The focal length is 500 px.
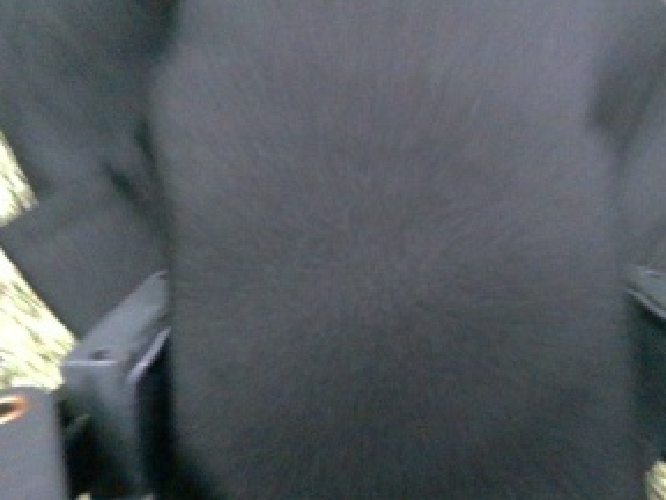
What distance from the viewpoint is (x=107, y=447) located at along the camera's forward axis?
0.070m

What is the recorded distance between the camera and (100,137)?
0.142 metres

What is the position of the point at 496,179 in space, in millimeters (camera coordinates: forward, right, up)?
(60, 20, 9)

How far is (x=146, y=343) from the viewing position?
0.233 feet

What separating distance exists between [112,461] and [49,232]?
9.8cm

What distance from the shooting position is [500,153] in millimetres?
60

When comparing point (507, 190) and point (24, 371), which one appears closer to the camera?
point (507, 190)

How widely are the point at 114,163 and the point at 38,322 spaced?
0.052 m

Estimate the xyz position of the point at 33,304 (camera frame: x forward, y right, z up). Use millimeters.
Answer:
(149, -86, -16)

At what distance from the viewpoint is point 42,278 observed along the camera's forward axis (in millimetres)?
146

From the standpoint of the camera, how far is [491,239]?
59mm

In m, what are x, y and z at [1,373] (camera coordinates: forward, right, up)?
(0.145, -0.092, -0.035)

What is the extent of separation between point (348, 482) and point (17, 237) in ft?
0.434

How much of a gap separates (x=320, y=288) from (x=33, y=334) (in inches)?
4.78

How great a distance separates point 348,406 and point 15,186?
14.3cm

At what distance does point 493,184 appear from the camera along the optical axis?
0.060 meters

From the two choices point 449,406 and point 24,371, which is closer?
point 449,406

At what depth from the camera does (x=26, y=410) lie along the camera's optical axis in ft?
0.214

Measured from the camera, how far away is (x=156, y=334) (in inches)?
2.89
